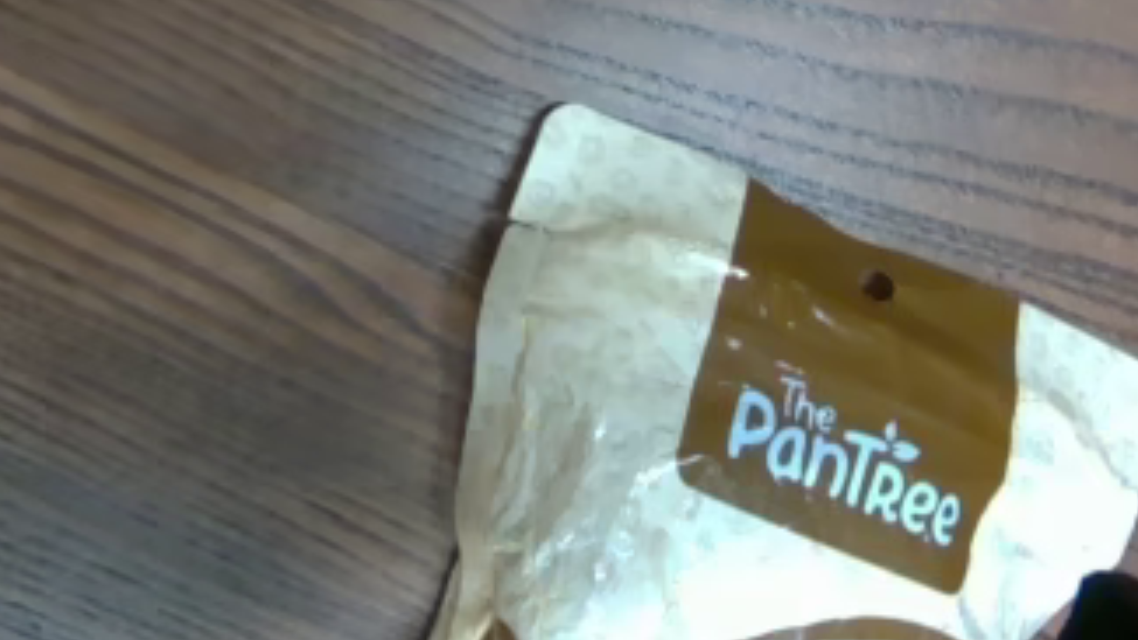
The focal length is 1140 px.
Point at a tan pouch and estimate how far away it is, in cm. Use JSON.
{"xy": [810, 452], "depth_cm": 21.6}
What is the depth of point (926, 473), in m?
0.222
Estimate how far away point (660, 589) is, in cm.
21.1
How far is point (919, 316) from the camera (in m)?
0.234
